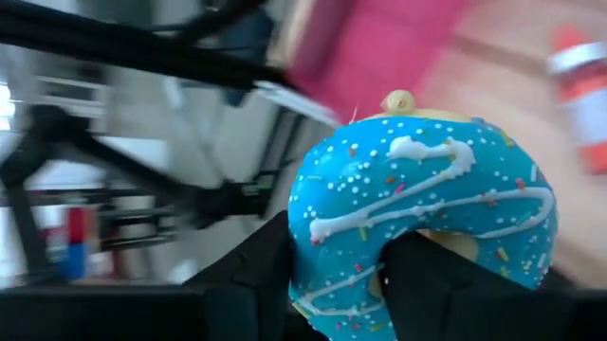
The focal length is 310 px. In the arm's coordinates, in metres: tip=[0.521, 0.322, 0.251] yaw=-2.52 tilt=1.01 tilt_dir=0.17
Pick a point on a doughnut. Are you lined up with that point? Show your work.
Doughnut: at (418, 170)
Where the gripper would land if lowered vertically: (567, 197)
Offset right in the picture: about 0.038 m (measured parallel to the ground, though from here the point appears left of the landing spot)
Offset up in the picture: about 0.018 m
Picture right, in the arm's axes = (cos(yaw), sin(yaw)) = (cos(-2.52), sin(-2.52)) = (-0.813, -0.582)
Picture up, in the arm's axes = (-sin(yaw), cos(yaw)) = (0.582, -0.813)
Move = offset right * picture right + offset up * picture up = 0.038 * (-0.813, -0.582) + 0.018 * (0.582, -0.813) = (-0.020, -0.037) m
New position = tip + move = (0.521, 0.322) + (-0.020, -0.037) = (0.501, 0.285) m
Distance to move = sqrt((-0.020)^2 + (-0.037)^2) = 0.042 m
Lined up (within 0.02 m)? 0.042 >= 0.02, so no
